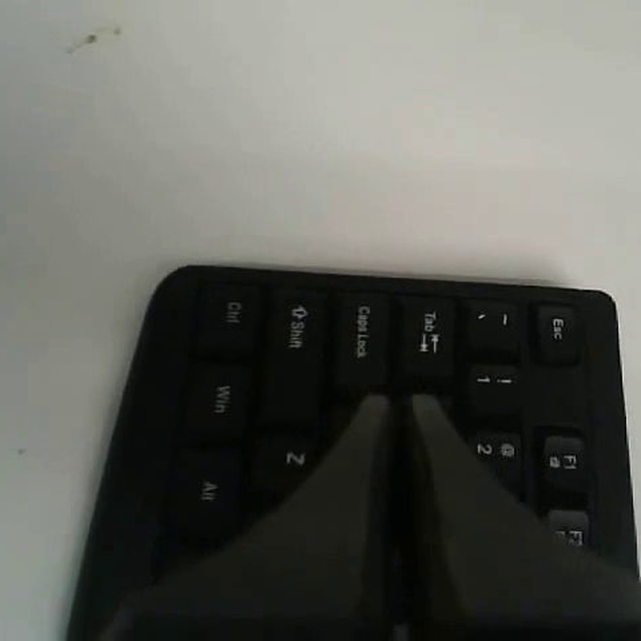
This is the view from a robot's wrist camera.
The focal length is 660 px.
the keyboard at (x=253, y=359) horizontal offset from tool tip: 3.9 centimeters left
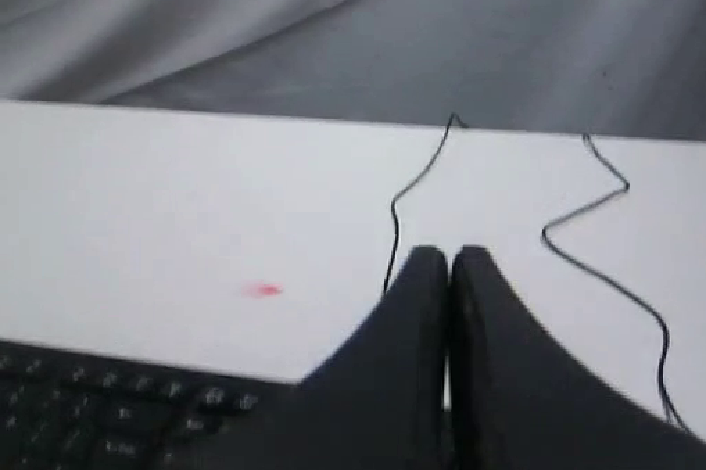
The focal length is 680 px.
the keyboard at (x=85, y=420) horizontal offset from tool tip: 17.2 centimeters left
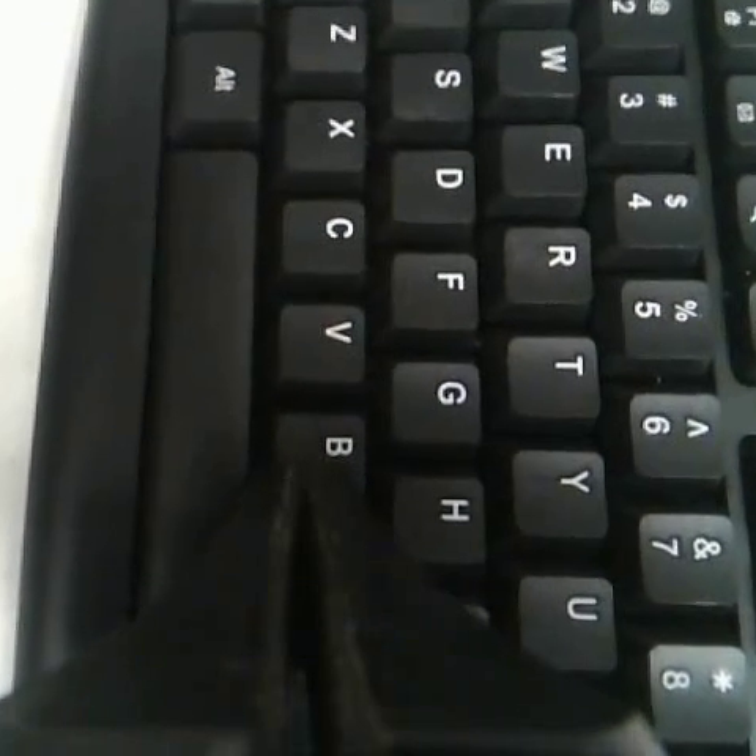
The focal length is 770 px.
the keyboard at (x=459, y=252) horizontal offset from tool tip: 2.7 centimeters right
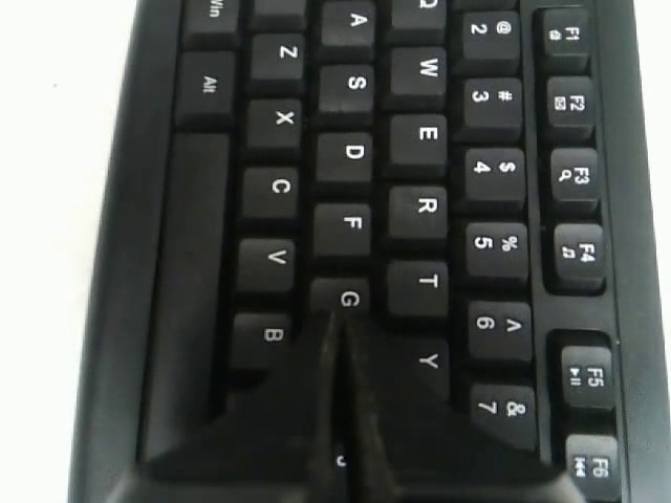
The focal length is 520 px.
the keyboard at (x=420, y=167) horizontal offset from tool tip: 2.0 centimeters right
